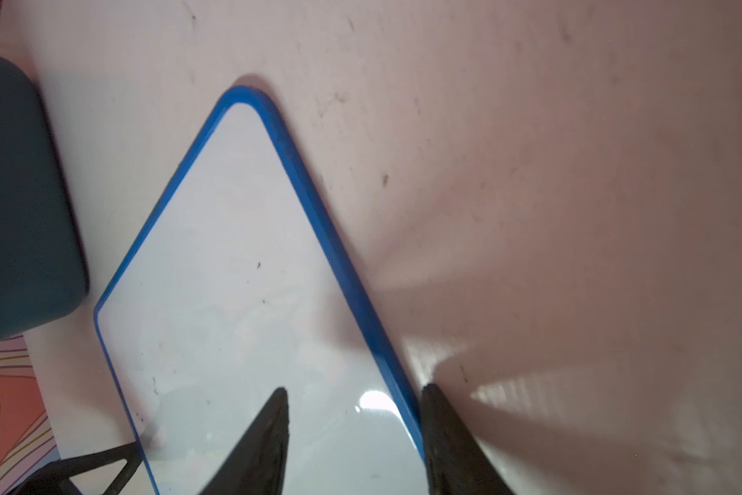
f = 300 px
Q1. How far in the gripper's pointing direction does the blue-rimmed whiteboard at (235, 310) lie beyond the fingertips? Use a full sentence.
A1. To be level with the blue-rimmed whiteboard at (235, 310), the gripper must still advance 5.4 centimeters.

Q2. Does the blue-rimmed whiteboard at (235, 310) lie on the left-hand or right-hand side of the gripper? Use a full sentence.
A2. Relative to the gripper, the blue-rimmed whiteboard at (235, 310) is on the left.

